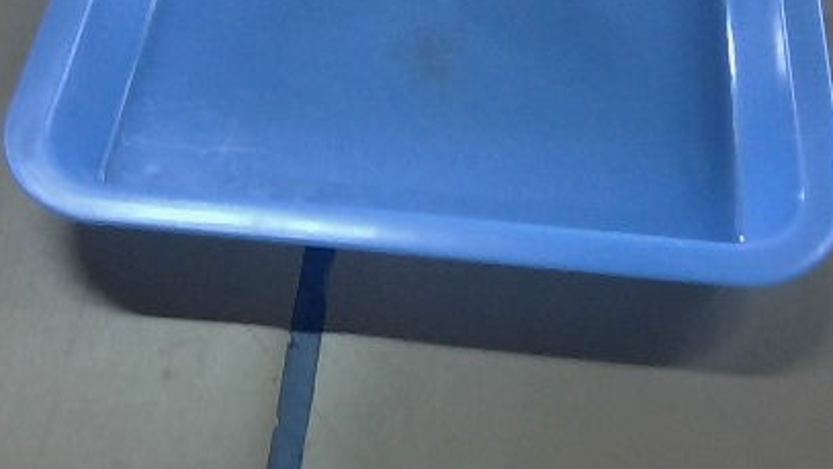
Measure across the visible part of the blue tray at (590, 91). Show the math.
Real size ≈ 26.8 cm
Opposite edges: (37, 38), (823, 38)
Size in pixels = 823 - 37 = 786 px
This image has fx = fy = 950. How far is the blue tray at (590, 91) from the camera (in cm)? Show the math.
Depth = focal length × real size / size in pixels = 950 × 26.8 / 786 = 32.4 cm
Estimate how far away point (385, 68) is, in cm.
35.4
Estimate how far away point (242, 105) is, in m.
0.34
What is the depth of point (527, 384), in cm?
29.3
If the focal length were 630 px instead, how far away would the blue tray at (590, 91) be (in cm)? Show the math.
Depth = focal length × real size / size in pixels = 630 × 26.8 / 786 = 21.5 cm
